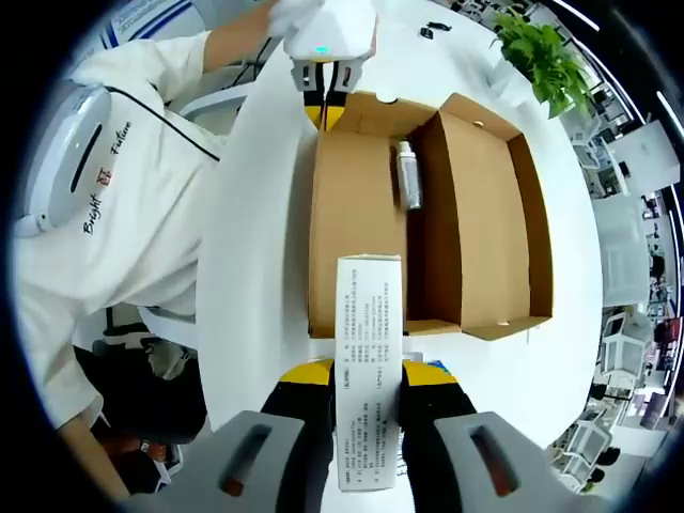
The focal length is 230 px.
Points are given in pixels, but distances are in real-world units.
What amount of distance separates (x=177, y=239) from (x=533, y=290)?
0.51 m

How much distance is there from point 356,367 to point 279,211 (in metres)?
0.25

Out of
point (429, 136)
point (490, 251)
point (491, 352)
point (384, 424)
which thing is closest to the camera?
point (384, 424)

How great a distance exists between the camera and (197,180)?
245 millimetres

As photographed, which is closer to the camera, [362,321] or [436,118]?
[362,321]

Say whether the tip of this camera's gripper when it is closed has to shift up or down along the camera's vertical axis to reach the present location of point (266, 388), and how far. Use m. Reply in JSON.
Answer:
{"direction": "down", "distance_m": 0.113}

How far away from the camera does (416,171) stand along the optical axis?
29.0cm

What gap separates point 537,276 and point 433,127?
25.5 centimetres

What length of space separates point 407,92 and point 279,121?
0.869ft

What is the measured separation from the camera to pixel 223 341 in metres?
0.24

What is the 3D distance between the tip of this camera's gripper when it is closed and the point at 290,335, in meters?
0.17

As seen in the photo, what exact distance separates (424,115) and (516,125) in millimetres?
440

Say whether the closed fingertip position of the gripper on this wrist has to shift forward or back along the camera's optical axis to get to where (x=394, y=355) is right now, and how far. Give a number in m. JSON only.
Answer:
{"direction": "back", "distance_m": 0.042}

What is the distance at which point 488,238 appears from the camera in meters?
0.24

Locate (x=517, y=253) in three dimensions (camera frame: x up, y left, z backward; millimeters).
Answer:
(9, -214, -251)

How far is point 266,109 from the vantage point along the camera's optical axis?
29.5 cm

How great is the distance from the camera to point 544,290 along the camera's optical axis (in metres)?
0.23

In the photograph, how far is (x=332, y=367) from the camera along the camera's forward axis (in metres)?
0.10

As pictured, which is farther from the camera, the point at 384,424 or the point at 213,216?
the point at 213,216

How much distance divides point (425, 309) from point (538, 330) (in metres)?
0.31

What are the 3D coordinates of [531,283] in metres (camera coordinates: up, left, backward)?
(-0.033, -0.246, -0.253)

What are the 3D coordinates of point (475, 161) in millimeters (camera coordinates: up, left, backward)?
(130, -152, -249)

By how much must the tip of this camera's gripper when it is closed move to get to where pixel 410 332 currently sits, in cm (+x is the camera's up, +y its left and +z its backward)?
(-1.2, -3.6, -7.2)

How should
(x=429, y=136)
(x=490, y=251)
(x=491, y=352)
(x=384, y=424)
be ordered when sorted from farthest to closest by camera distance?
(x=491, y=352) → (x=429, y=136) → (x=490, y=251) → (x=384, y=424)

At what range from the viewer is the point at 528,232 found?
0.26 meters

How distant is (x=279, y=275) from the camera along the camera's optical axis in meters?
0.27
